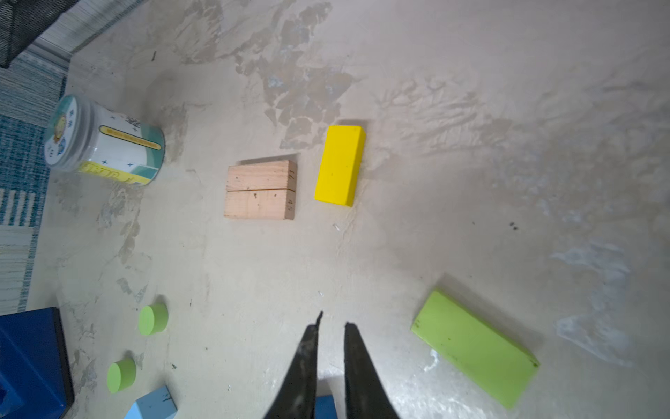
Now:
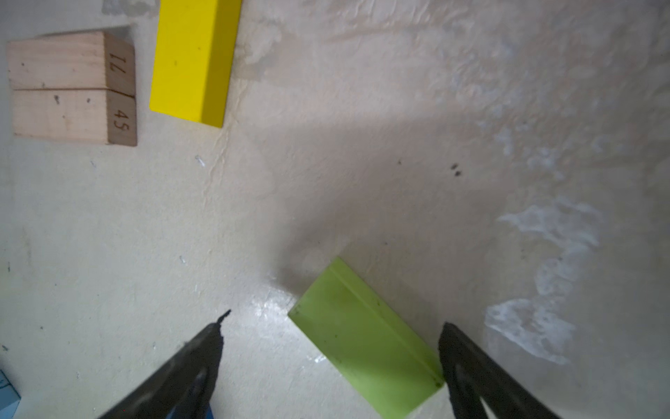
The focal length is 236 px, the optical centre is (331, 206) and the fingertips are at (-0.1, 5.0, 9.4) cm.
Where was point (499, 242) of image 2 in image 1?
[554, 272]
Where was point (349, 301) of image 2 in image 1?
[454, 312]
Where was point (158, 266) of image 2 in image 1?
[302, 298]
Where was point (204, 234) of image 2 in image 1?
[337, 274]
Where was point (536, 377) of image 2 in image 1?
[611, 379]
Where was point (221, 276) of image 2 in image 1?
[348, 304]
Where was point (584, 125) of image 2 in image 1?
[595, 195]
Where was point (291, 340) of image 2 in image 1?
[404, 352]
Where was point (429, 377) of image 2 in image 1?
[527, 360]
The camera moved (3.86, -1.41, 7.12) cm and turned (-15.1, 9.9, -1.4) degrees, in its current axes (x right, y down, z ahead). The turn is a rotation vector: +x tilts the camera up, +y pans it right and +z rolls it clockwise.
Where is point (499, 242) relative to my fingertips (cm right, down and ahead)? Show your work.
Match in image 1: (554, 272)
Lens distortion: small, but non-square pixels can throw off triangulation
Depth ~ 9.3 cm
Right of the camera = (x - centre x) * depth / focal length = (499 - 331) * 9.3 / 236 = 6.6 cm
Down from the camera = (y - centre y) * depth / focal length = (242 - 206) * 9.3 / 236 = 1.4 cm
Offset = (right, down, depth) - fingertips = (6.6, 1.4, 9.3) - (-0.1, 5.0, 9.4) = (6.7, -3.6, -0.1) cm
Between the fingers? no
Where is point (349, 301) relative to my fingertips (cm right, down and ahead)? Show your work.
Match in image 1: (454, 312)
Lens distortion: small
Corrected for the turn = (454, 312) rotated by (15.1, -9.9, 1.4) degrees = (397, 241)
Parallax in y = 241 - 301 = -60 px
Pixels from centre = 241 - 206 = 35 px
Depth = (focal length * move down - pixels from centre * move ahead) / parallax = (236 * (-1.41) - 35 * 7.12) / (-60) = (-332.76 - 249.2) / (-60) = -581.96 / (-60) = 9.7 cm
Right of the camera ~ 0.7 cm
Down from the camera ~ 3.6 cm
Offset = (right, down, depth) - fingertips = (0.7, 3.6, 9.7) - (-0.1, 5.0, 9.4) = (0.8, -1.4, 0.3) cm
Between the fingers? maybe
